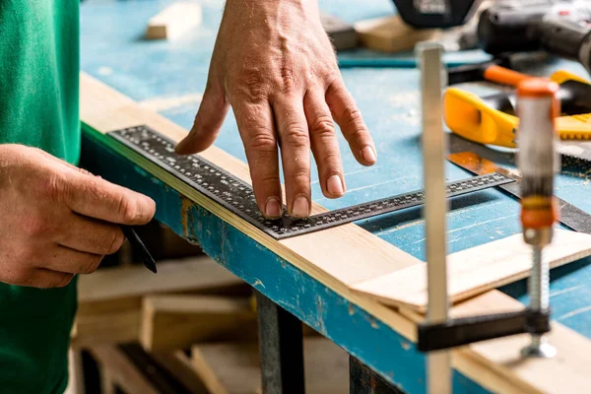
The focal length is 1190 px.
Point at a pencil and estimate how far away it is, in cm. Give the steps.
Position in the image: (139, 247)
Endpoints: (123, 225), (156, 272)
Size in pixels = √((156 - 123)² + (272 - 225)²) = 57 px
True size ≈ 4.5 cm
Distance from the camera = focal length × true size / size in pixels = 1190 × 4.5 / 57 = 93.9 cm
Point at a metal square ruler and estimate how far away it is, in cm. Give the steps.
Position in the image: (244, 193)
Endpoints: (108, 134), (513, 181)
Size in pixels = √((513 - 108)² + (181 - 134)²) = 408 px
True size ≈ 34.5 cm
Distance from the camera = focal length × true size / size in pixels = 1190 × 34.5 / 408 = 100.6 cm
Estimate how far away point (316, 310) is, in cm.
87.4
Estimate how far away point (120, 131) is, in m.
1.177
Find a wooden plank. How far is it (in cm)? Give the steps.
Position in the image: (295, 250)
Endpoints: (83, 99), (414, 327)
Size in pixels = √((414 - 83)² + (327 - 99)²) = 402 px
True size ≈ 30.4 cm
Distance from the camera = focal length × true size / size in pixels = 1190 × 30.4 / 402 = 90.0 cm
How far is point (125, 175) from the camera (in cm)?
114.8
